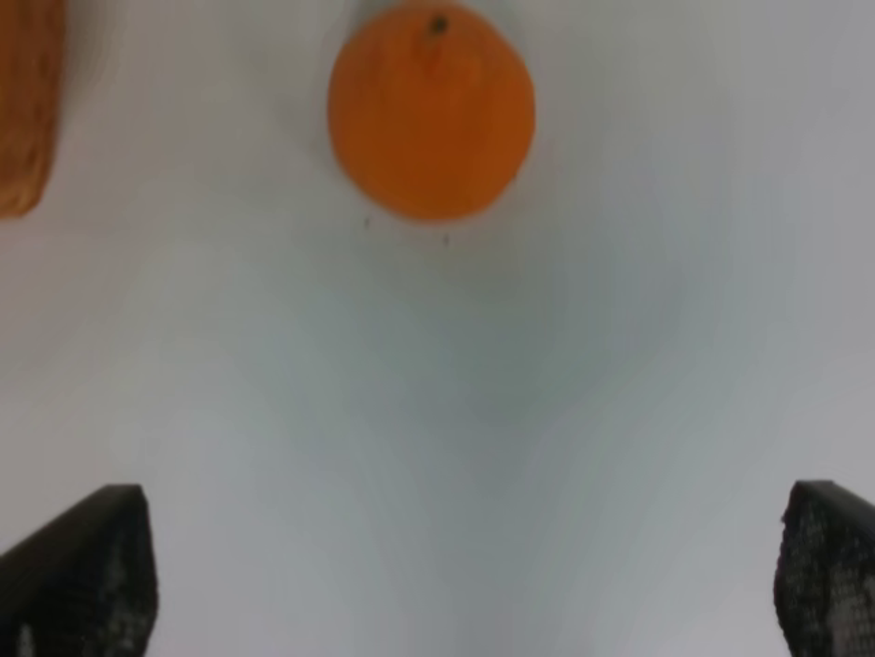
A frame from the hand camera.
Q1. If we only count the gripper's forward direction, how far is the orange at [429, 92] from the fingertips?
A1. 21.5 cm.

